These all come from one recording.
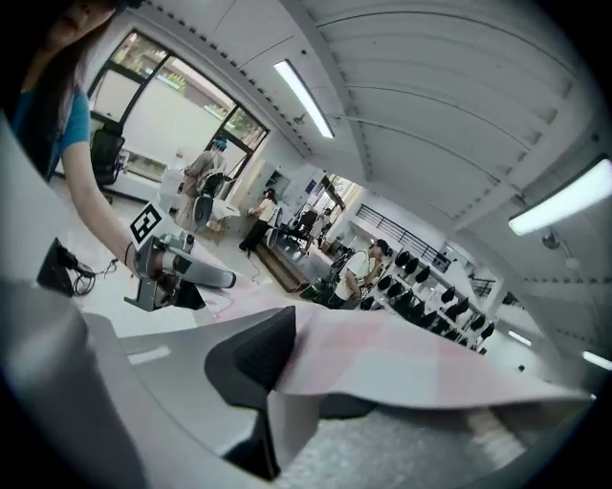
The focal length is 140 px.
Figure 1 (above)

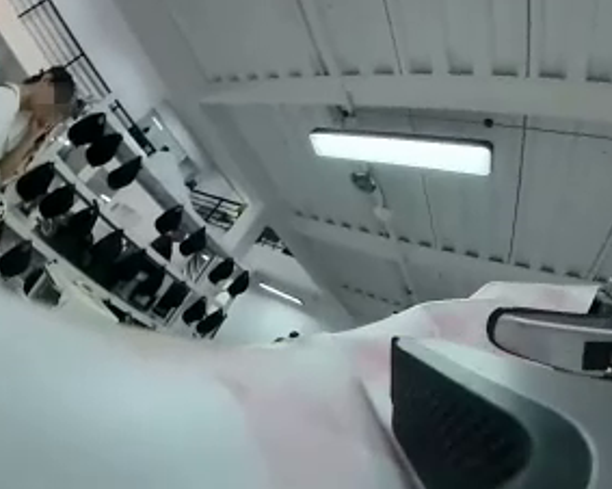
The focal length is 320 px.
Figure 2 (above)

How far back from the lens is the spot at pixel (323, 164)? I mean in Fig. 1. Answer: 3.49 m
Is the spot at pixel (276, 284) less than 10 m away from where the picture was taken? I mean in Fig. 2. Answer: yes
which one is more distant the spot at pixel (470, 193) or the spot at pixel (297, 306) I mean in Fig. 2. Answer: the spot at pixel (297, 306)
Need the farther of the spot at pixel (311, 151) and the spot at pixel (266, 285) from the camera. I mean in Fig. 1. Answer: the spot at pixel (311, 151)
